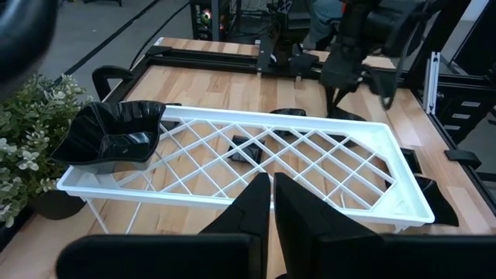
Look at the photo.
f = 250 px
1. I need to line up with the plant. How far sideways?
Left 23.6cm.
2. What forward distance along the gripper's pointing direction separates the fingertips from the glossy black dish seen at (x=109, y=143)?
16.3cm.
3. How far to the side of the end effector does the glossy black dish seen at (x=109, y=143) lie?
Left 16.6cm.
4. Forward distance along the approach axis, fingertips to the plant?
16.7cm.
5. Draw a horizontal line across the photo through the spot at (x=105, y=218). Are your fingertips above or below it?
Above.
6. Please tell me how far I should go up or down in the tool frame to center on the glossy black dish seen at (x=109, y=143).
Down 4.1cm.
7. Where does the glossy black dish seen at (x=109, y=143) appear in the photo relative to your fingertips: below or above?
Above.
